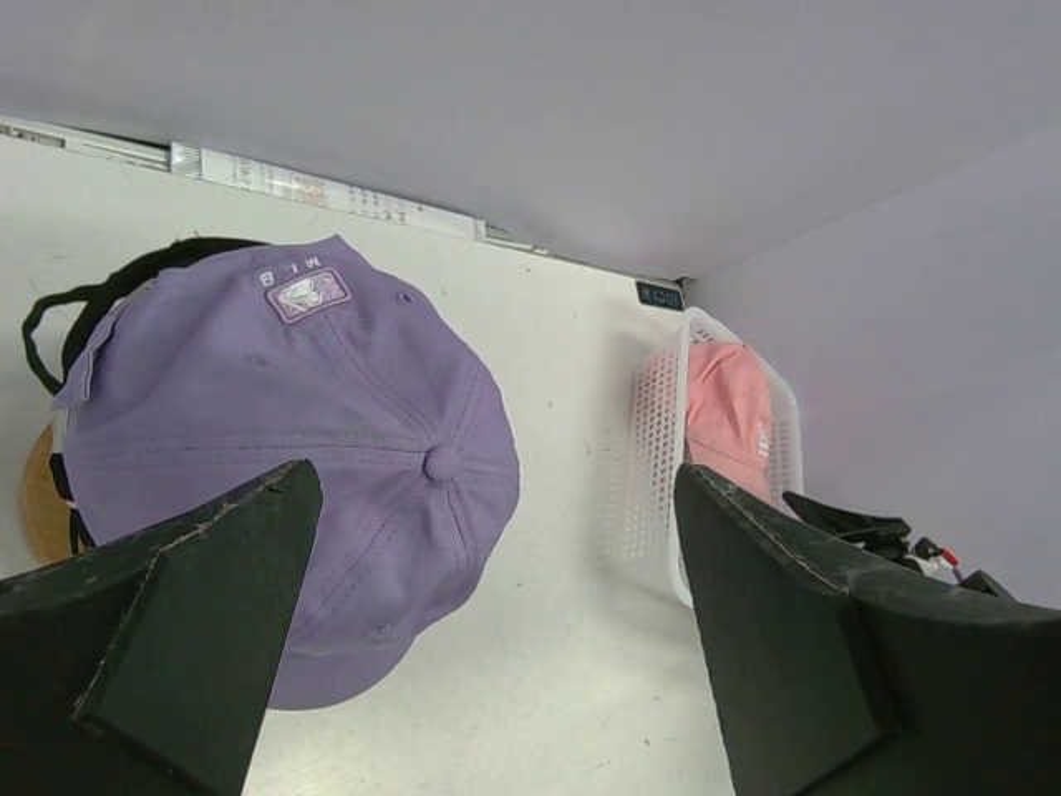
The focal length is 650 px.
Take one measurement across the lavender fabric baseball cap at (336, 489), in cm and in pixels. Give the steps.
Real size ≈ 17.8 cm
Edge pixels: (130, 299), (460, 604)
Apparent size = √((460 − 130)² + (604 − 299)²) = 449 px
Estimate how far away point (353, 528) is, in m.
0.24
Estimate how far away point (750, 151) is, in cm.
67.3
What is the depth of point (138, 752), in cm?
8.1
